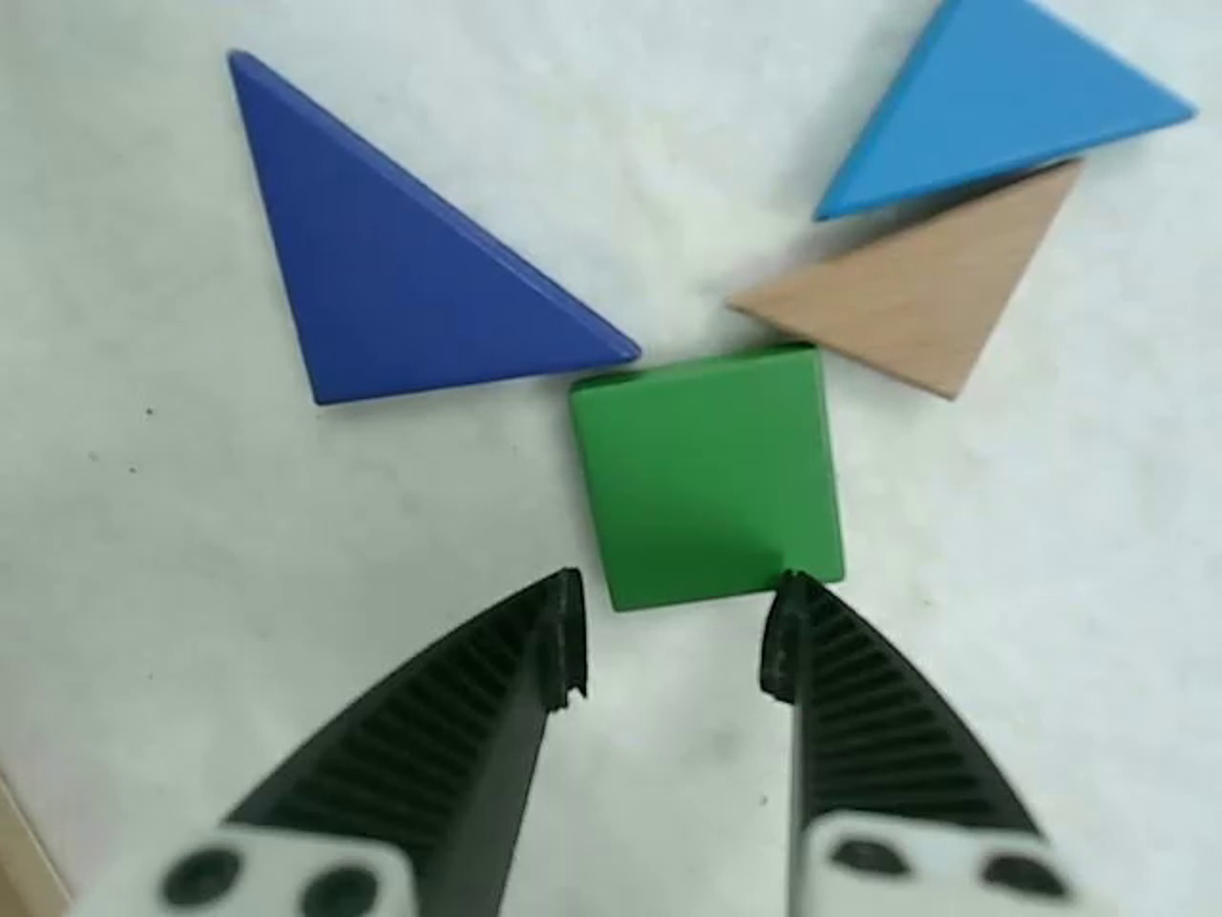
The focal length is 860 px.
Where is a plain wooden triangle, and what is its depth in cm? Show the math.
Location: (917, 287)
Endpoints: (904, 228), (963, 383)
Span in the image = sqrt((963 - 904)**2 + (383 - 228)**2) = 166 px
Physical span ~ 2.2 cm
Distance = focal length * physical span / span in the image = 860 * 2.2 / 166 = 11.4 cm
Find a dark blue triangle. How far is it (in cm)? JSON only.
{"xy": [403, 268], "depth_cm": 11.6}
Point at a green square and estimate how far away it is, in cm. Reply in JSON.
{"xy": [707, 469], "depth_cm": 12.2}
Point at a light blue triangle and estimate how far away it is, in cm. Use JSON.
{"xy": [993, 98], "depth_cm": 10.3}
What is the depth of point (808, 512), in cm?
12.3
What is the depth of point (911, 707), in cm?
9.9
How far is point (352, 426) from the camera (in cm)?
13.3
